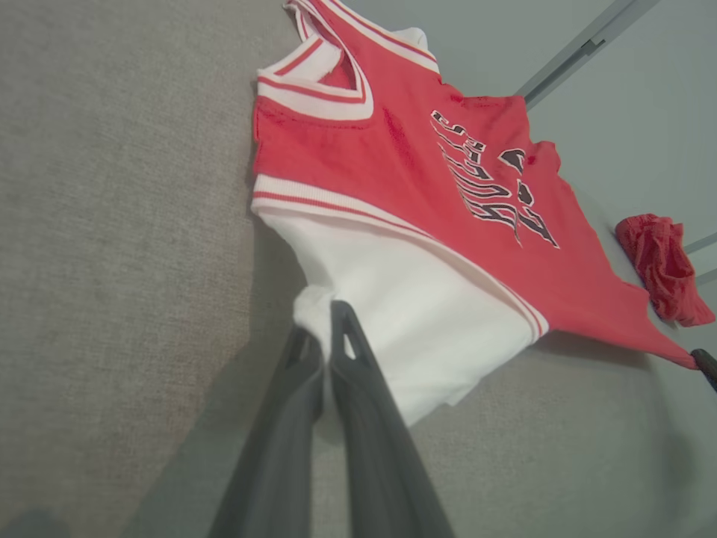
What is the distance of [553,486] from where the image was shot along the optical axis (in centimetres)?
21.5

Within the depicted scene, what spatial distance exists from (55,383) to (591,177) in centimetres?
115.1

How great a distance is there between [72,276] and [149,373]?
0.130 feet

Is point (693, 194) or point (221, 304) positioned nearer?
point (221, 304)

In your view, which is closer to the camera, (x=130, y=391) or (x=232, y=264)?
(x=130, y=391)

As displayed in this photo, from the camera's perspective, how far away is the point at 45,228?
110 millimetres

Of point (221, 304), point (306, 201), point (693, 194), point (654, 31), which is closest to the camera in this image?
point (221, 304)

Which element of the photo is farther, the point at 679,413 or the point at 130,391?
the point at 679,413

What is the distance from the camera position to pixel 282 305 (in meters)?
0.150

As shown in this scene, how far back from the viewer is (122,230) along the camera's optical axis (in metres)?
0.124

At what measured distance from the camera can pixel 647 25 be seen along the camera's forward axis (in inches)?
26.67

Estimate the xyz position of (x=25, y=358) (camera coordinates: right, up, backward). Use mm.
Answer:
(-95, -25, -94)

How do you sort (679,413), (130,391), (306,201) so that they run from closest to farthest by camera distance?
(130,391), (306,201), (679,413)

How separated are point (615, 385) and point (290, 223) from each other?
1.003 feet

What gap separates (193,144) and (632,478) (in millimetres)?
368

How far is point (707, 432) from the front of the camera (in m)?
0.417

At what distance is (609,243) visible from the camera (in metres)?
0.499

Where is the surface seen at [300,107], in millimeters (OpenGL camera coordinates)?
(-32, 89, -204)

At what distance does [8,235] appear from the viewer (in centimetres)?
10.3

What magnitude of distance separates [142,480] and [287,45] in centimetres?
25.5

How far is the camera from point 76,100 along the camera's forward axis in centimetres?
13.3

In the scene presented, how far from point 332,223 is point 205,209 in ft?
0.182

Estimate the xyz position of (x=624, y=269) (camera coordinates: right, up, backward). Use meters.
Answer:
(0.335, -0.001, -0.481)
